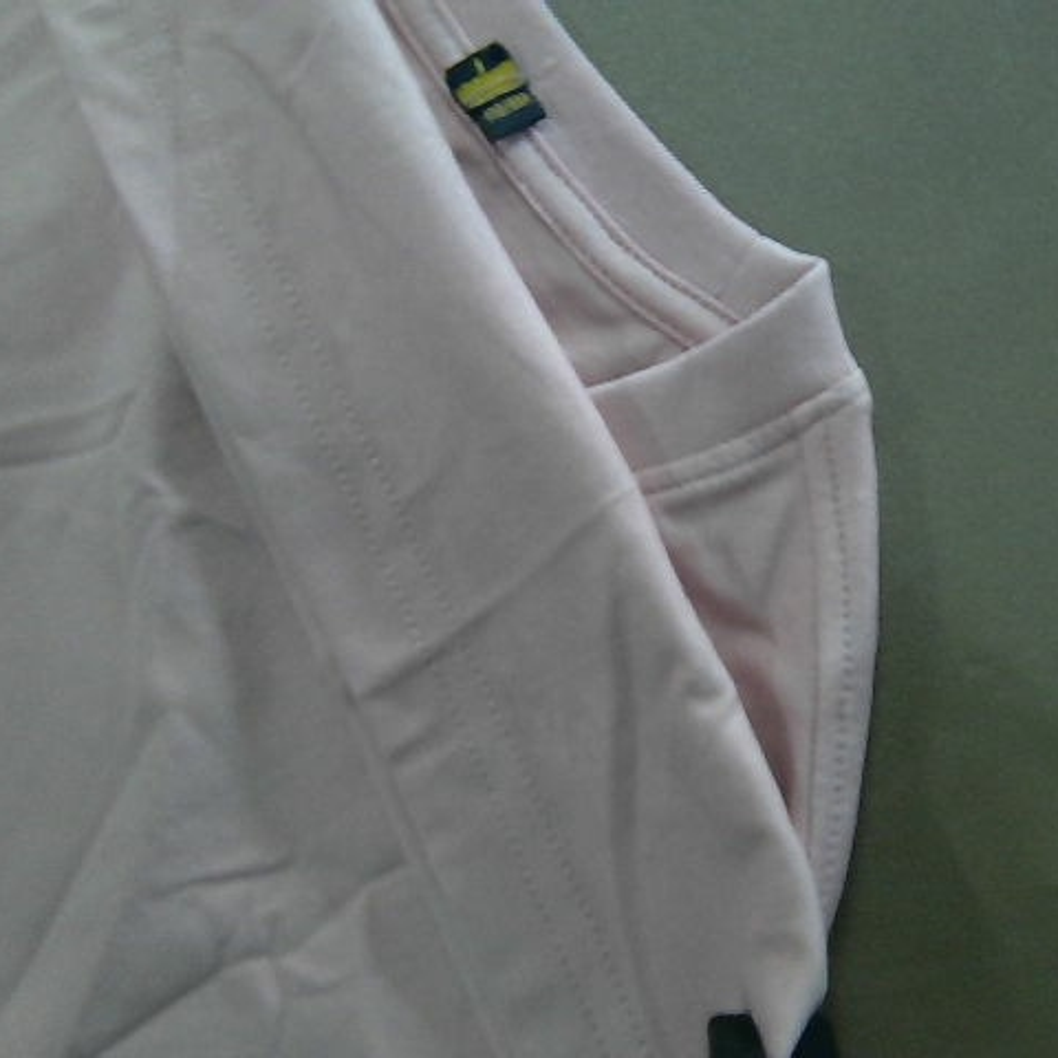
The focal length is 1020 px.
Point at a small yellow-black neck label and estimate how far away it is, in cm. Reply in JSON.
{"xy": [497, 91], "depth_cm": 17.9}
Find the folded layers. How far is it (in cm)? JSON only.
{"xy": [704, 838], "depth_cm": 15.9}
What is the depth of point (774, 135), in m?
0.179
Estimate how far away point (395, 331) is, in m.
0.168
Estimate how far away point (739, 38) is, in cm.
18.2
